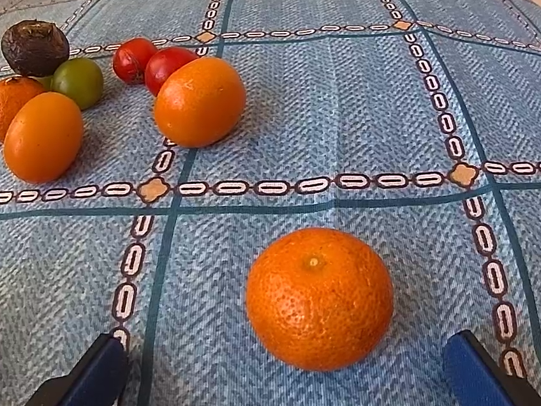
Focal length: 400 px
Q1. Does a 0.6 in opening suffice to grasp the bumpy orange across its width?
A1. Nope

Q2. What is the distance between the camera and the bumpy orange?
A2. Estimated at 4 in.

